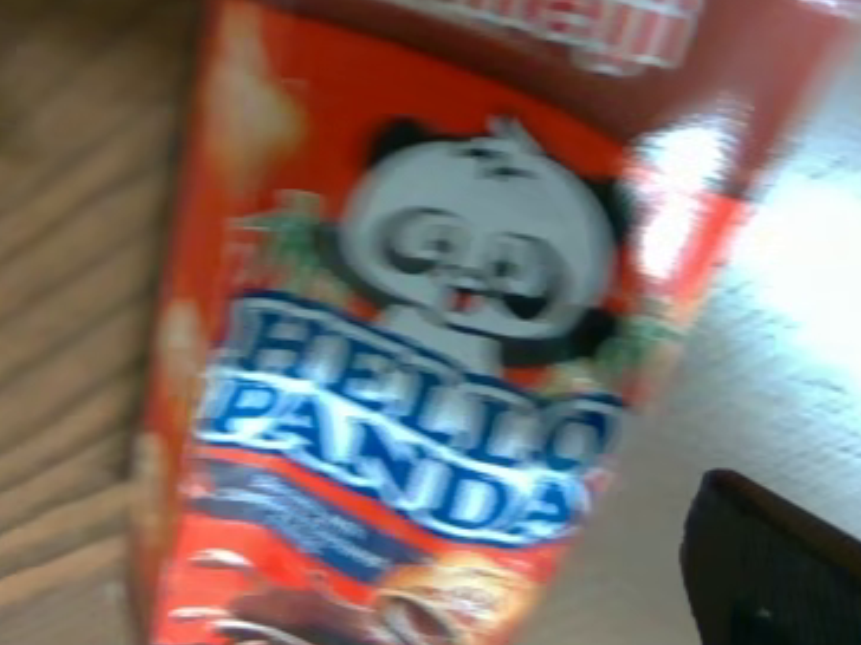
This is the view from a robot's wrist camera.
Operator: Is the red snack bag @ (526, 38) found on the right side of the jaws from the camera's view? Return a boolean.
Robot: true
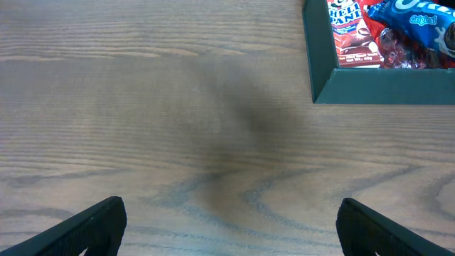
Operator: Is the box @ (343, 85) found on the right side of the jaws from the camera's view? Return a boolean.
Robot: true
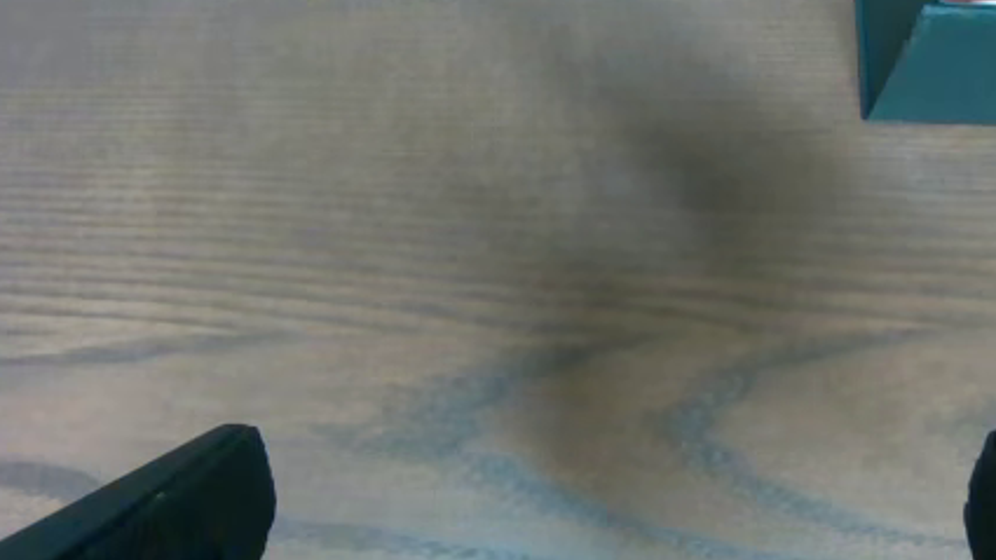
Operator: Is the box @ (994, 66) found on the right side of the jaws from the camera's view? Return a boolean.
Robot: true
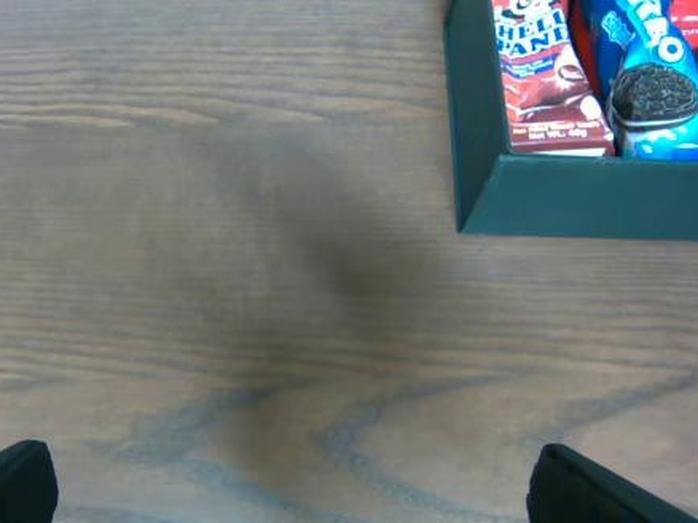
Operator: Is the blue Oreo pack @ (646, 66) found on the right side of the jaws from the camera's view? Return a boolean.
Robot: true
